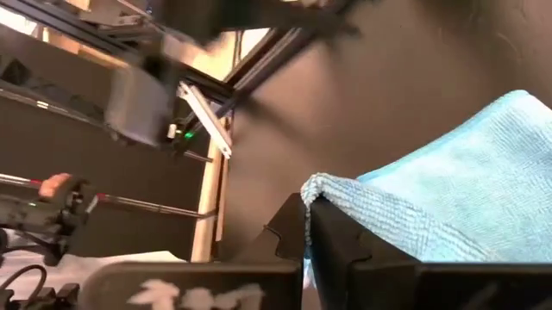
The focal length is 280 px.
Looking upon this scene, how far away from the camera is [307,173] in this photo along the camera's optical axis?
0.311 m

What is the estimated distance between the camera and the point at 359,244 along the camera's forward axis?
0.065 meters

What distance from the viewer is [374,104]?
0.266m

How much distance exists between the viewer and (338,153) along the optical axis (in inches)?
11.15

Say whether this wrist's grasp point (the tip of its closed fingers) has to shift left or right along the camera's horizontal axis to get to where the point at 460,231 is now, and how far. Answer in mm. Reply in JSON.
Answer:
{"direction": "right", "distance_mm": 104}

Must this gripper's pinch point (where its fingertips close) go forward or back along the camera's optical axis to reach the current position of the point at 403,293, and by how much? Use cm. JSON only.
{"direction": "back", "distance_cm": 7.1}

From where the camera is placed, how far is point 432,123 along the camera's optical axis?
0.706 feet

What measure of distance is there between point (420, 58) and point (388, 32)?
56 mm

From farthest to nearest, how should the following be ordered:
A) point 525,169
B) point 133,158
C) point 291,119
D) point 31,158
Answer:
point 133,158, point 31,158, point 291,119, point 525,169

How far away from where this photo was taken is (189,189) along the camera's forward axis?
2455 mm

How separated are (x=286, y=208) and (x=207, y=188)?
2537 mm

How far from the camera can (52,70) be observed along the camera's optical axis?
1932 millimetres

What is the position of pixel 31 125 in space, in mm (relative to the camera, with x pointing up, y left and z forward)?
(211, 1657, 1861)

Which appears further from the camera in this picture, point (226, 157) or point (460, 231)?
point (226, 157)

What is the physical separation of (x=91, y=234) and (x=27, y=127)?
83.9 centimetres

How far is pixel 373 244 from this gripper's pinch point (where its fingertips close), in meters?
0.046

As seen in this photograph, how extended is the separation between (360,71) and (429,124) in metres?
0.104

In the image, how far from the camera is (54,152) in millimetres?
1908

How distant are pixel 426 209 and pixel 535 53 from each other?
0.120 metres

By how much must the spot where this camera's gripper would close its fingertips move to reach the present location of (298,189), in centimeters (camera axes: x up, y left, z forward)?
(-1.8, -1.4, 20.6)

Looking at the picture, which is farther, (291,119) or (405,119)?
(291,119)

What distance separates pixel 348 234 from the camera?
0.070 meters

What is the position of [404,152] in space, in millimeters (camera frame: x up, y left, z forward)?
(3, -103, 227)

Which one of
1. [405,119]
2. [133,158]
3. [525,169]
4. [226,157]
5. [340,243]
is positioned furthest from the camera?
[133,158]

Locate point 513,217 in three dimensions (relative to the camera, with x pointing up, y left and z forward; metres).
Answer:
(-0.034, -0.133, 0.156)

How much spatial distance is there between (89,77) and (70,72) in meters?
0.116
